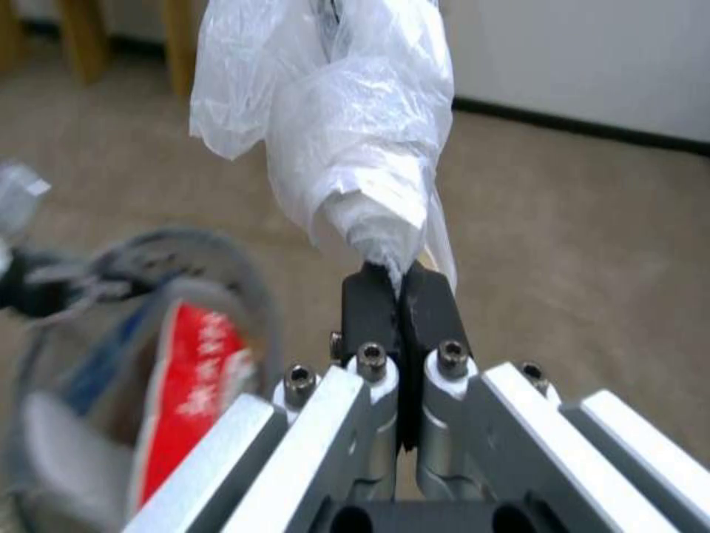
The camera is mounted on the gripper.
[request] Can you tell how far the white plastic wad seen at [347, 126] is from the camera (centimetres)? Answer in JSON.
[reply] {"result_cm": 11.5}
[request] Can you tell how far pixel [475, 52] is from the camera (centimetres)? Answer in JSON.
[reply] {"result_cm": 142.7}
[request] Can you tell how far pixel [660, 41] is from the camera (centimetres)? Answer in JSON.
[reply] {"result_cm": 137.3}
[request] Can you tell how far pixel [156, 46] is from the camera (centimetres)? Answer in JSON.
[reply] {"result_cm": 142.8}
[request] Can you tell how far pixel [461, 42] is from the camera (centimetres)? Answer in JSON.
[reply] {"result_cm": 140.8}
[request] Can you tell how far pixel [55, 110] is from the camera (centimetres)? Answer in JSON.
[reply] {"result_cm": 117.5}
